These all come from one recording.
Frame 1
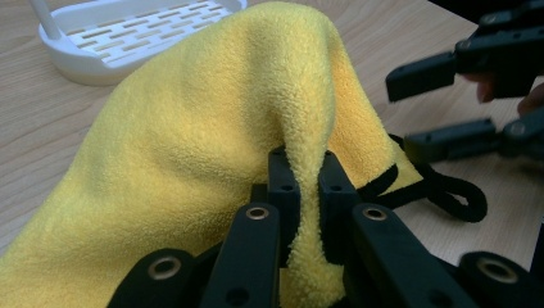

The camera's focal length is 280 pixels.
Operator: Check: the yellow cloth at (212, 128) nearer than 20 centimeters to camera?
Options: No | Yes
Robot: Yes
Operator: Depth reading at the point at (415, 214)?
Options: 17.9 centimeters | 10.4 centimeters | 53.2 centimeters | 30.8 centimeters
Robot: 17.9 centimeters
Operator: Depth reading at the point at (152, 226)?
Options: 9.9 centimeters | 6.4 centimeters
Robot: 9.9 centimeters
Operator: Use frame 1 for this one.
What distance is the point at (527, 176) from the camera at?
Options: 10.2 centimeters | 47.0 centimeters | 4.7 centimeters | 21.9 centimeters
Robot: 21.9 centimeters
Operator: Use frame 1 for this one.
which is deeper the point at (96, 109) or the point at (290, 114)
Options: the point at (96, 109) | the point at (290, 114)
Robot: the point at (96, 109)
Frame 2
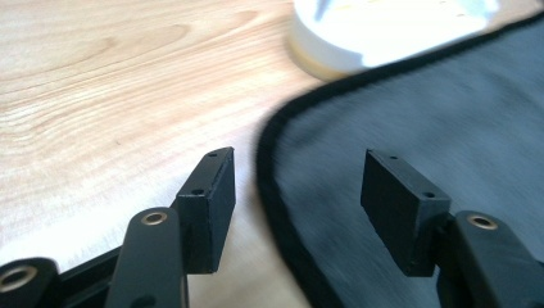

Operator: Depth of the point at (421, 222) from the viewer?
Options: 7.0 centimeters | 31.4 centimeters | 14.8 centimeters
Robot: 7.0 centimeters
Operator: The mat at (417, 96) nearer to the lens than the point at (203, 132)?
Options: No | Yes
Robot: No
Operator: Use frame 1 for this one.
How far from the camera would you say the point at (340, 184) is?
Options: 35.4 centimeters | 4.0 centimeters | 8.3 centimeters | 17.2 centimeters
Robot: 8.3 centimeters
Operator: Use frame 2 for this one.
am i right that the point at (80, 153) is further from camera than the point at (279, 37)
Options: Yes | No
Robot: No
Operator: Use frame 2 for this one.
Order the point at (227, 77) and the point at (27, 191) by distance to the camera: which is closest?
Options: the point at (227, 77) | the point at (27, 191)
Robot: the point at (27, 191)
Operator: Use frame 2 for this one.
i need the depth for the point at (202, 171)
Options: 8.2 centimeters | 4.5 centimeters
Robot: 8.2 centimeters
